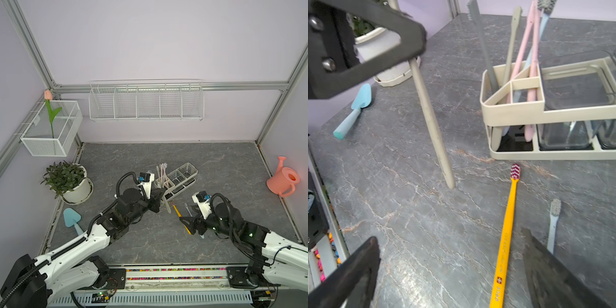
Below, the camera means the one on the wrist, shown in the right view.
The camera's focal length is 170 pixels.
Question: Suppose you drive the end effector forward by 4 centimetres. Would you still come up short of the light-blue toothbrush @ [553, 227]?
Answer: Yep

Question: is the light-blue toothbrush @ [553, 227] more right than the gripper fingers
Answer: Yep

